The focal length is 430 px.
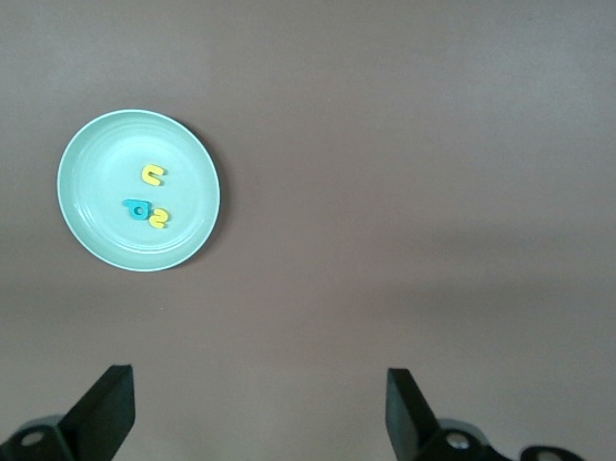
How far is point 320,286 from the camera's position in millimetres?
568

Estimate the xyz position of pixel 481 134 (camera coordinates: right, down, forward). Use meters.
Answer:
(0.211, -0.117, 0.527)

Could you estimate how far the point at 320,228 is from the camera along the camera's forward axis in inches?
21.66

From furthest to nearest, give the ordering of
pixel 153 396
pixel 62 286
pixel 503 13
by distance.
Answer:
pixel 153 396, pixel 62 286, pixel 503 13

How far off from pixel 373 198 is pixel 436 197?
0.260 feet

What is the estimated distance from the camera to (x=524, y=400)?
0.610m

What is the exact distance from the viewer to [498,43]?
50.4 centimetres

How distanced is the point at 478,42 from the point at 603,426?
21.80 inches

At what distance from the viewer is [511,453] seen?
0.628 m

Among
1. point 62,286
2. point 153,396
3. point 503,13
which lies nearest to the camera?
point 503,13

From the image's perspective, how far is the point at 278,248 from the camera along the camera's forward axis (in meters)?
0.555

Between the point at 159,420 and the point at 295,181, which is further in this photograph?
the point at 159,420

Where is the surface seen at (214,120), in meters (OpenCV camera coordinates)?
(-0.114, -0.135, 0.517)

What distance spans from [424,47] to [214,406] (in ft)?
1.794

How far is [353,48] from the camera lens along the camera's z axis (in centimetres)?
50.1

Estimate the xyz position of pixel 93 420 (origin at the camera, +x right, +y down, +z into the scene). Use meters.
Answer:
(-0.060, 0.053, 0.118)

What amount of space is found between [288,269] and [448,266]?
20.9 cm

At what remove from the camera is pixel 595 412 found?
0.616m

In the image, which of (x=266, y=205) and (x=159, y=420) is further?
(x=159, y=420)

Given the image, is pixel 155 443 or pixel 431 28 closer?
pixel 431 28

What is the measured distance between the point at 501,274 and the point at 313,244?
24.8 cm

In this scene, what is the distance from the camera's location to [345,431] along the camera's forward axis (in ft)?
2.028

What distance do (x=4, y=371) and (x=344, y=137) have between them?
57.0 centimetres
